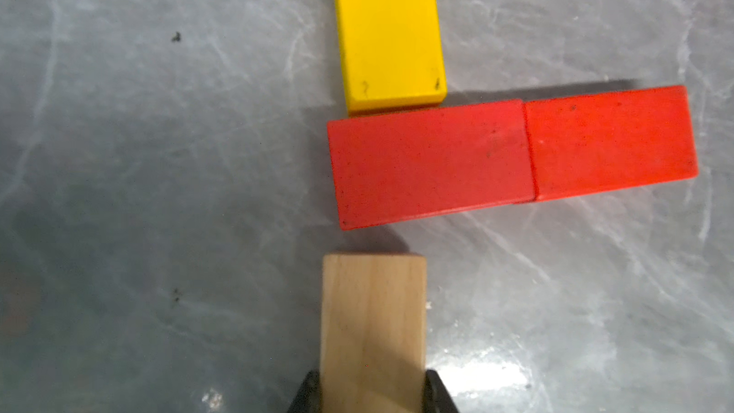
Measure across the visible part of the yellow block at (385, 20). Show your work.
True size ≈ 3.1 cm
Opposite edges: (337, 26), (438, 14)
Apparent size = √((438 - 337)² + (26 - 14)²) = 102 px
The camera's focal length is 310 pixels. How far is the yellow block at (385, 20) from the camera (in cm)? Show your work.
Depth = focal length × true size / apparent size = 310 × 3.1 / 102 = 9.4 cm
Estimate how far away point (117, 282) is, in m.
0.091
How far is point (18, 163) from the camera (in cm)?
8.8
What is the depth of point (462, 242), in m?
0.105
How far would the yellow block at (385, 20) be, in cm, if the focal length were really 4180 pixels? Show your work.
Depth = focal length × true size / apparent size = 4180 × 3.1 / 102 = 127.0 cm
